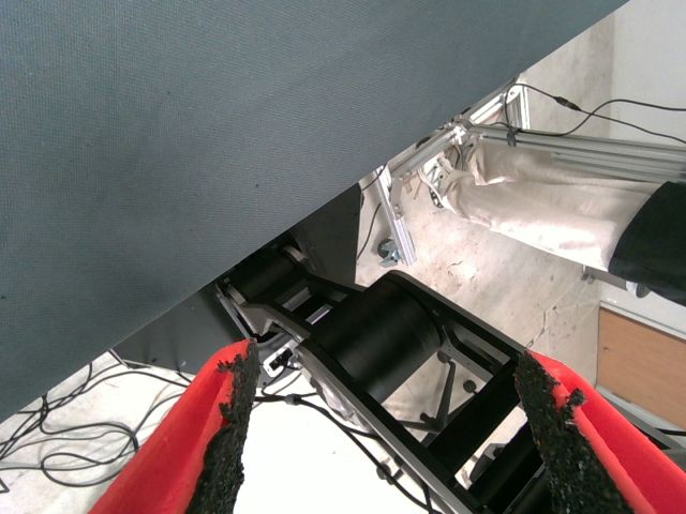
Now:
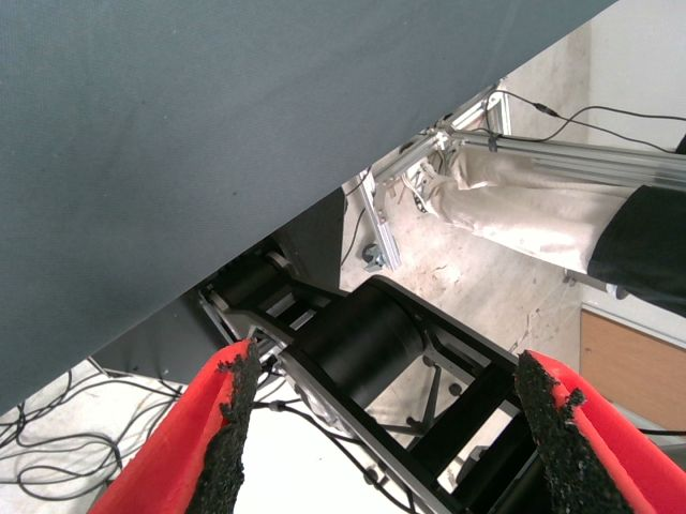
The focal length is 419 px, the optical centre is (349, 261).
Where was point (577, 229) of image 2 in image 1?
[598, 226]
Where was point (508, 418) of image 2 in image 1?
[525, 416]
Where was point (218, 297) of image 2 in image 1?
[234, 290]
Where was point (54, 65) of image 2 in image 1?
[83, 56]
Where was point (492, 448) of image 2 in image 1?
[509, 446]
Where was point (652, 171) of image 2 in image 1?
[678, 167]
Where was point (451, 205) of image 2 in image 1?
[468, 200]
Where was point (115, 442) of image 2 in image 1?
[133, 432]
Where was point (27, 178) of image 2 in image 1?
[56, 169]
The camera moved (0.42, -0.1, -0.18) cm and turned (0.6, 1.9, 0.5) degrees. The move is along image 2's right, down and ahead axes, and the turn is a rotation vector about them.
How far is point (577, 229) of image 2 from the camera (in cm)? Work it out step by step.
Same point in image 1: (598, 226)
Lens distortion: small
Corrected for the turn = (598, 226) rotated by (-0.6, -1.9, -0.5) degrees = (579, 229)
Disparity in x = 579 − 577 = 2 px, too small to triangulate
Depth ≈ 103.5 cm
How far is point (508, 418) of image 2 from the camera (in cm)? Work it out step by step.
Same point in image 1: (525, 416)
Lens distortion: small
Corrected for the turn = (525, 416) rotated by (-0.6, -1.9, -0.5) degrees = (511, 417)
Disparity in x = 511 − 508 = 3 px, too small to triangulate
Depth ≈ 49.2 cm
